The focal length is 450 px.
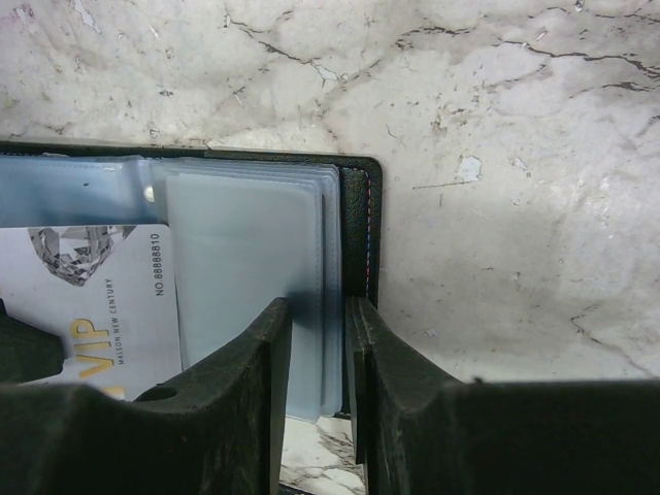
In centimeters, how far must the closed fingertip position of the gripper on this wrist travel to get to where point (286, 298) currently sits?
1.2

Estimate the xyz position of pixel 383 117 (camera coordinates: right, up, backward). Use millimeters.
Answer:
(15, 37, -128)

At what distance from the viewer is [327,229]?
0.459ft

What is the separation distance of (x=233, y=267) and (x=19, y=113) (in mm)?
98

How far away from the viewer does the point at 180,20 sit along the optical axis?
132 millimetres

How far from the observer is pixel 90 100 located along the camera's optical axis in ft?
0.498

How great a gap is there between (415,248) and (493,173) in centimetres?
3.3

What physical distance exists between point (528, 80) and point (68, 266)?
0.151 m

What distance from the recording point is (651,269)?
0.125 metres

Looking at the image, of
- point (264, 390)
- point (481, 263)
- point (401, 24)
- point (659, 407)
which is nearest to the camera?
point (659, 407)

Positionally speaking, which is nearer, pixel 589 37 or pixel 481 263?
pixel 589 37

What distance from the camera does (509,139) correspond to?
12.1 cm

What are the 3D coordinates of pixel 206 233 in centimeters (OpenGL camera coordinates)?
(-4.1, 0.5, -14.9)

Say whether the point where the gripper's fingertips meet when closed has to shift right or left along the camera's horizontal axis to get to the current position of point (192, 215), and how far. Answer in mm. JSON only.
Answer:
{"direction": "left", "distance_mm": 42}

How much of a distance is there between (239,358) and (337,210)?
0.062 m

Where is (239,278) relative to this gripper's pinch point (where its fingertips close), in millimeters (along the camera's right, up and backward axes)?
(-27, 9, -3)

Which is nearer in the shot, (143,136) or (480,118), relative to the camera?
(480,118)

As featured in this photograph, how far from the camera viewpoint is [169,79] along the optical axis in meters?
0.141

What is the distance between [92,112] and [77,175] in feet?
0.073

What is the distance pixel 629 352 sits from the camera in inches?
5.40

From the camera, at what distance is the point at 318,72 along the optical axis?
5.03 inches

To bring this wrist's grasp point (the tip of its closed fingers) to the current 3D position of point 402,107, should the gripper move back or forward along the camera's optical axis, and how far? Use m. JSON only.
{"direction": "back", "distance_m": 0.024}

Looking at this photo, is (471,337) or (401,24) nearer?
(401,24)

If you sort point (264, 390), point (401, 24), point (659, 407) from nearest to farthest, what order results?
1. point (659, 407)
2. point (264, 390)
3. point (401, 24)

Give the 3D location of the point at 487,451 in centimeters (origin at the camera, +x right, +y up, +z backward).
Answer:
(1.1, -1.4, -3.0)

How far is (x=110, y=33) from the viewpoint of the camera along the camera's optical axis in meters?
0.140

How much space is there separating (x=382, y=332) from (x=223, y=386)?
43 mm
